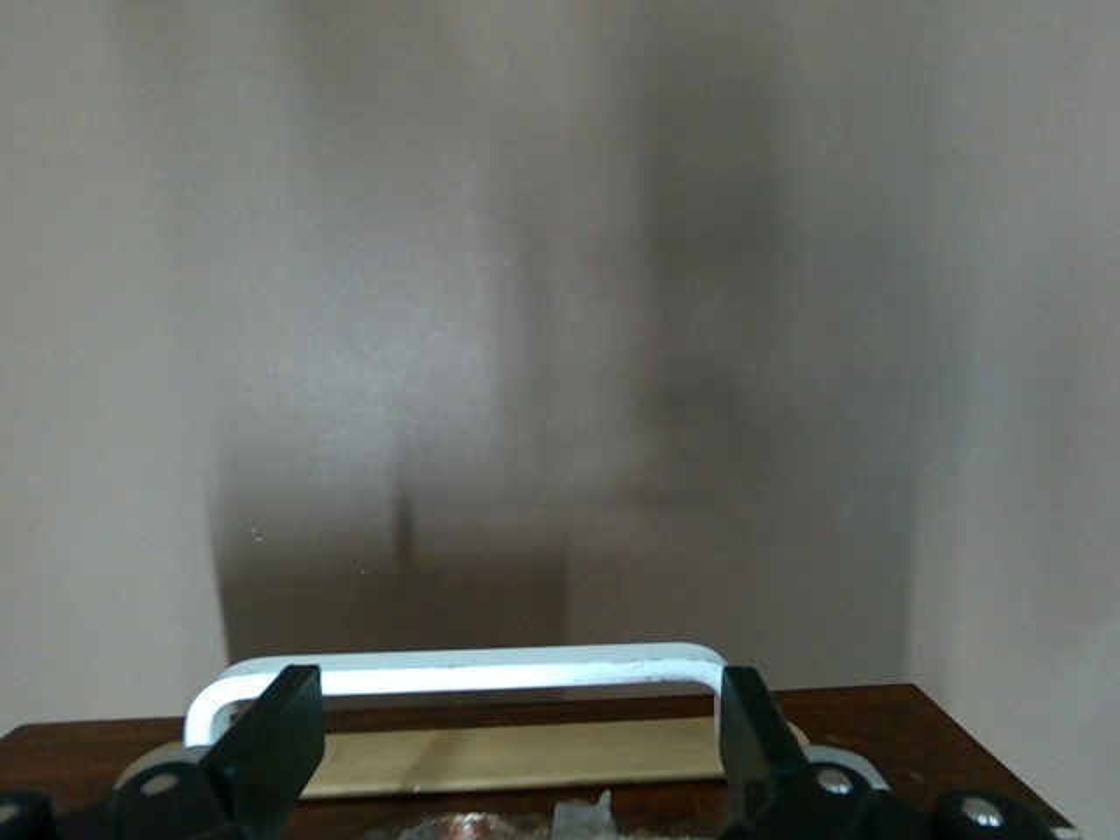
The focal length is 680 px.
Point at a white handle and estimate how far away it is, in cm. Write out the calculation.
Position in the image: (352, 674)
Edges: (191, 705), (717, 653)
Span in the image = √((717 - 191)² + (705 - 653)²) = 529 px
Physical span ≈ 15.7 cm
Depth = focal length · physical span / span in the image = 680 · 15.7 / 529 = 20.2 cm
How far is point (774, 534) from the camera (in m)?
0.35
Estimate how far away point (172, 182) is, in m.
0.30
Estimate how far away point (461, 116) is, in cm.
30.5
